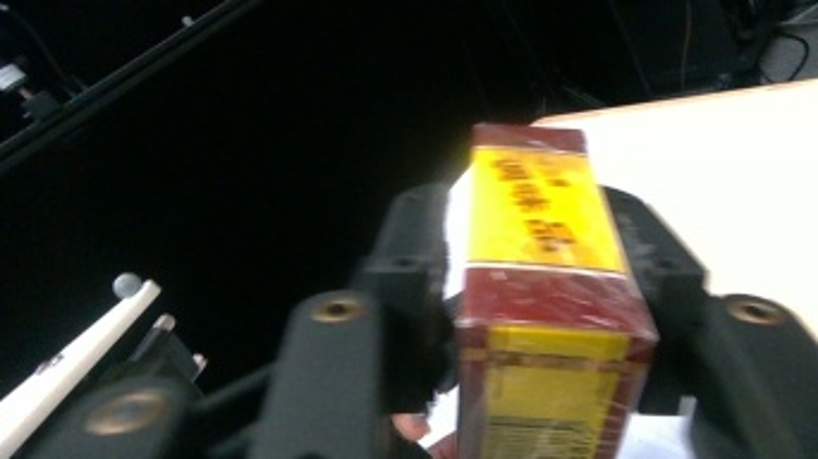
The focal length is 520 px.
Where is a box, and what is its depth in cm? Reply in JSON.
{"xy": [548, 398], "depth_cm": 7.0}
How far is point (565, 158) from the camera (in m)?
0.092
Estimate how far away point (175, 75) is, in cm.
102.7
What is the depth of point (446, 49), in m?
1.422
